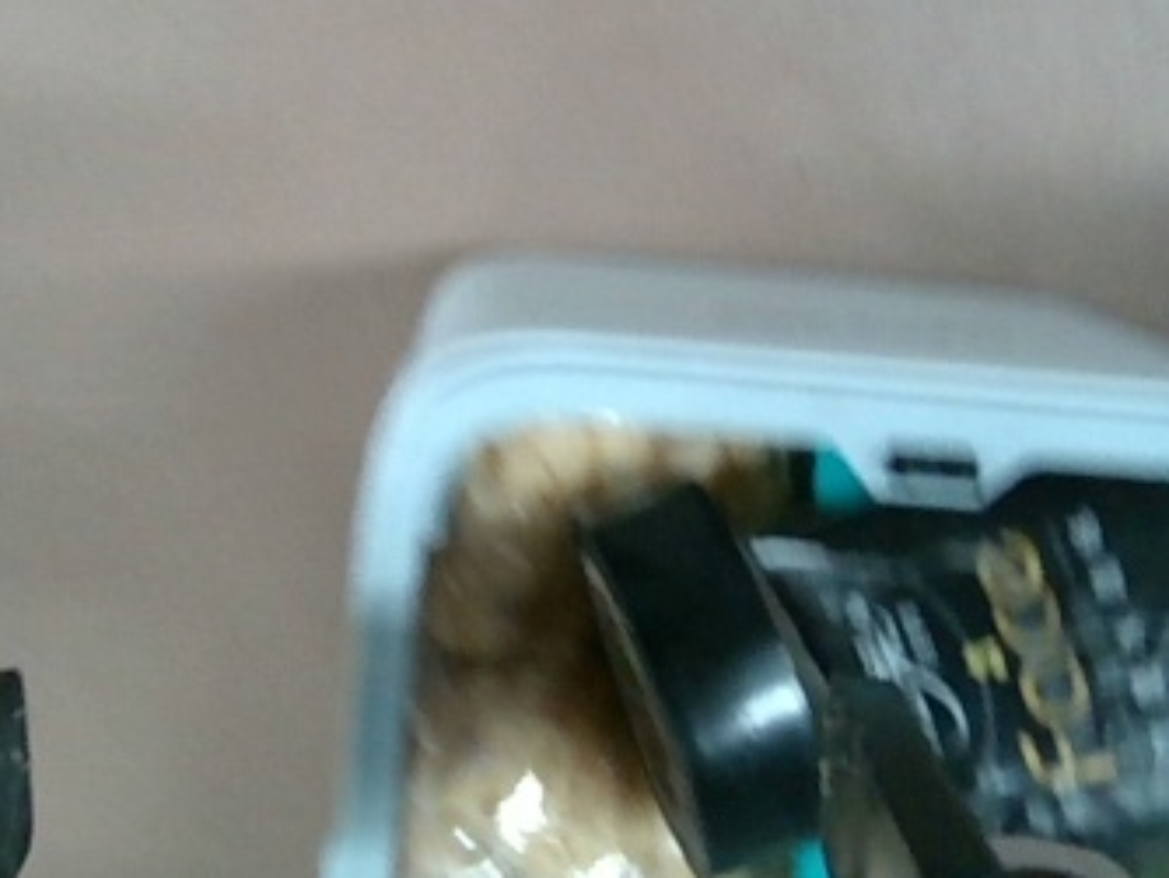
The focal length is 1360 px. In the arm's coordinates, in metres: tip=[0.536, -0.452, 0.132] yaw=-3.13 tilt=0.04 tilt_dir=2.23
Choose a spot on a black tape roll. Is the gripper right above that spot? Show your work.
Black tape roll: pixel (698, 638)
Spot straight below the gripper: (438, 613)
Error right in the image ≈ 0.037 m
Error up in the image ≈ 0.005 m
Image right, in the arm's axes = (cos(yaw), sin(yaw)) = (cos(-3.13), sin(-3.13)) = (-1.000, -0.012)
Image up, in the arm's axes = (-sin(yaw), cos(yaw)) = (0.012, -1.000)
Move = error right × image right + error up × image up = 0.037 × (-1.000, -0.012) + 0.005 × (0.012, -1.000) = (-0.037, -0.005) m
Goal = tip + move = (0.536, -0.452) + (-0.037, -0.005) = (0.499, -0.457) m
Length of the move = √((-0.037)² + (-0.005)²) = 0.037 m
Lined up (within 0.02 m)? 0.037 ≥ 0.02, so no
